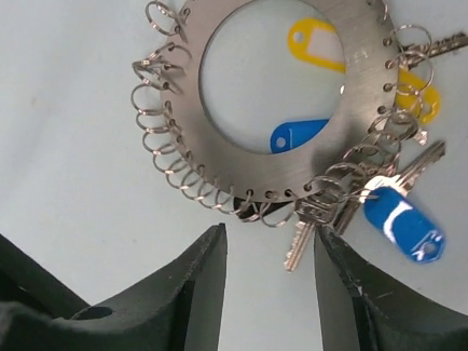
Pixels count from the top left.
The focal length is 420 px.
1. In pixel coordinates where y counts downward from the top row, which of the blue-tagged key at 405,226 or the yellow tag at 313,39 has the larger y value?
the blue-tagged key
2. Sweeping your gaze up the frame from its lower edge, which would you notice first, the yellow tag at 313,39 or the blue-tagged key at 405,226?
the blue-tagged key
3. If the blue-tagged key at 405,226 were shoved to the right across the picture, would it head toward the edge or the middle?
the edge
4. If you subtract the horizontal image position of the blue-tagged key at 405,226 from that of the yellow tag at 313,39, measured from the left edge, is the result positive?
no
